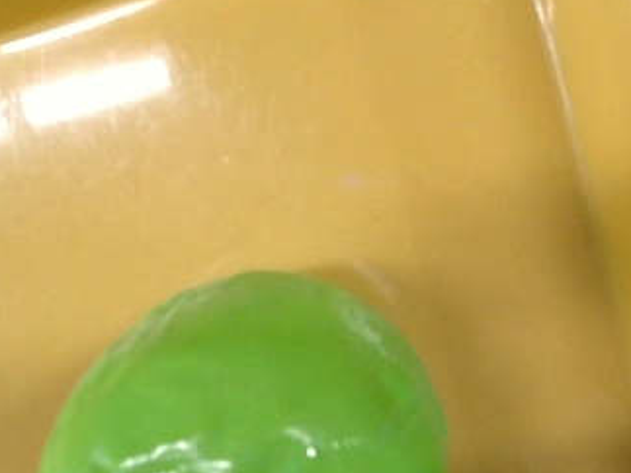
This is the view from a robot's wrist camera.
camera-to-spot at (x=487, y=405) distance: 17.4 cm.
viewer distance to the spot at (x=38, y=79): 17.4 cm.
the spot at (x=444, y=194) → the spot at (x=30, y=51) length: 10.0 cm.
nearest to cam (the spot at (x=338, y=366)|the spot at (x=30, y=51)): The spot at (x=338, y=366).
distance camera to the spot at (x=389, y=45): 16.9 cm.
estimated depth of the spot at (x=444, y=194): 17.1 cm.
Euclidean the spot at (x=43, y=344)–the spot at (x=487, y=405): 10.6 cm.
